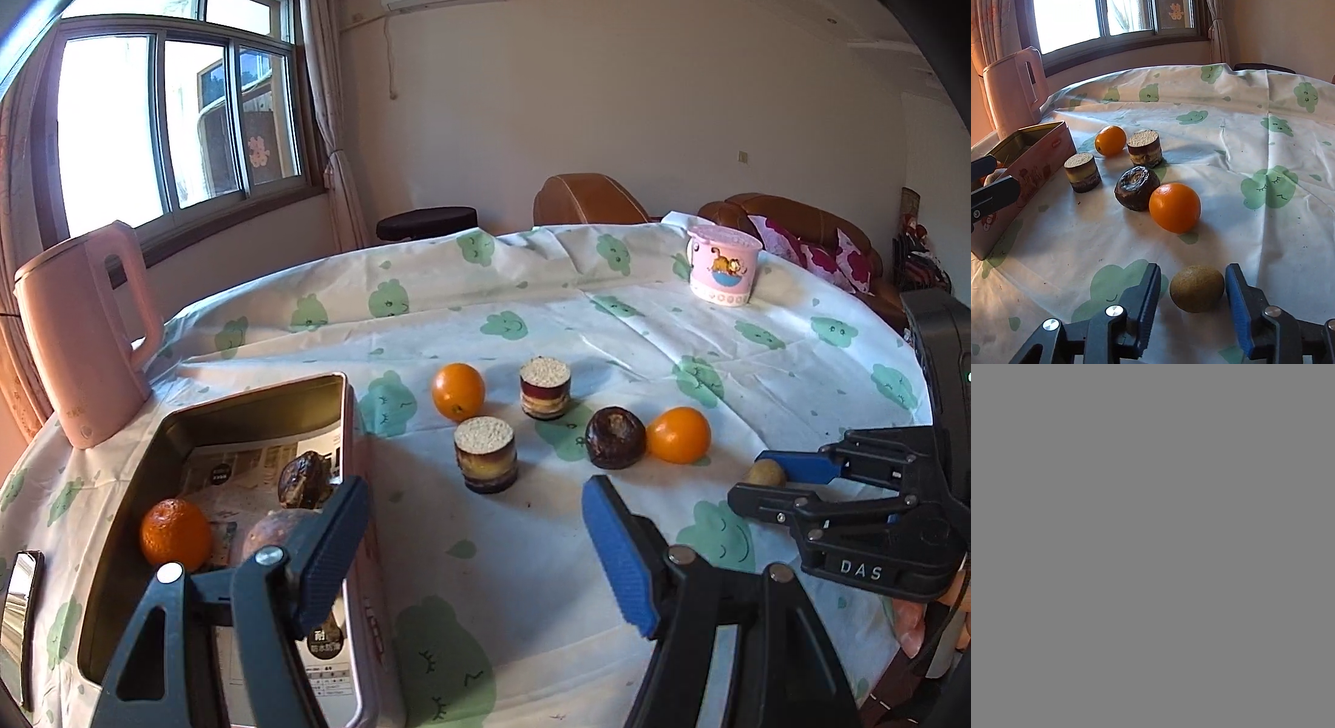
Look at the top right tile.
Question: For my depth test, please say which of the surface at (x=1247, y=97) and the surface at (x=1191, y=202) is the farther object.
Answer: the surface at (x=1247, y=97)

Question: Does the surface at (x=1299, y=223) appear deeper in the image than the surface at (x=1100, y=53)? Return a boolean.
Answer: false

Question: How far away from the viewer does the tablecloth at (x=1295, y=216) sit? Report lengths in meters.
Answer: around 0.138m

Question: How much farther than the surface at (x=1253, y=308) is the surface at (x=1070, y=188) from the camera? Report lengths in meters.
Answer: around 0.159m

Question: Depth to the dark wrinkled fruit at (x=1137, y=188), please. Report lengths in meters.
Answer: around 0.167m

